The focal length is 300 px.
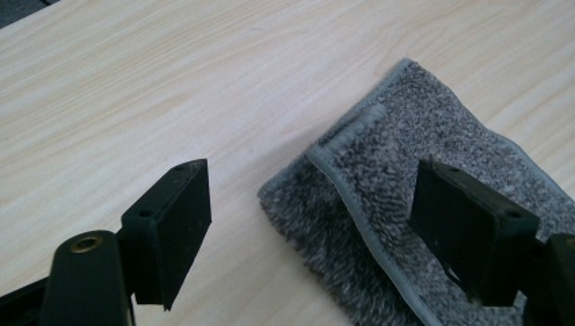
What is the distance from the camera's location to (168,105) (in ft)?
0.618

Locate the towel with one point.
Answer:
(403, 226)

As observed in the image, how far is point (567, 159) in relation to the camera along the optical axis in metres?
0.177

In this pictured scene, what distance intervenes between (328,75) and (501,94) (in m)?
0.112

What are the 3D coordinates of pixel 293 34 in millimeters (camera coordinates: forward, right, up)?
(201, 4, 88)

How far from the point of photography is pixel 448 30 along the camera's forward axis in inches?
7.90

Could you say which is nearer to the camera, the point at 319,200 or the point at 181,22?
the point at 319,200

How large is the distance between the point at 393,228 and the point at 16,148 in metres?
0.230

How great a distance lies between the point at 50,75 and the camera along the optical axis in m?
0.194

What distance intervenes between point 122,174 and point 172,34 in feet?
0.330

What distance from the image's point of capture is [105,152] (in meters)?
0.181

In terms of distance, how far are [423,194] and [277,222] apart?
0.279 feet

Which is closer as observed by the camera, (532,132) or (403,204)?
(403,204)

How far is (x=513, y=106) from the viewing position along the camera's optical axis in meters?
0.186

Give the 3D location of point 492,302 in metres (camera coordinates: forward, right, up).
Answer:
(0.072, 0.051, -0.034)

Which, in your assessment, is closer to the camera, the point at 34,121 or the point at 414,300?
the point at 414,300

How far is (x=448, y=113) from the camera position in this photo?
0.179 metres

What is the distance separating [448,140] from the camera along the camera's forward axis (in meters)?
0.176
